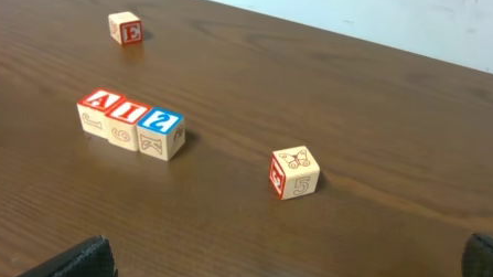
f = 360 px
- relative position of the cube at 125,22 wrt fingertips in gripper coords
Tell me briefly.
- 19.8 cm to the left, 1.1 cm up and 38.5 cm forward from the fingertips.
- Estimate the left/right move needed to align the gripper with the pale block at 122,117. Tell me briefly.
- From here, 13.4 cm to the left.
- Measure how far the numbered block at 293,171 is from the gripper's fingertips. Tell me briefly.
- Around 18.4 cm to the numbered block at 293,171.
- What forward advance puts the fingertips level with the pale block at 122,117? Tell me briefly.
- It's 20.2 cm.
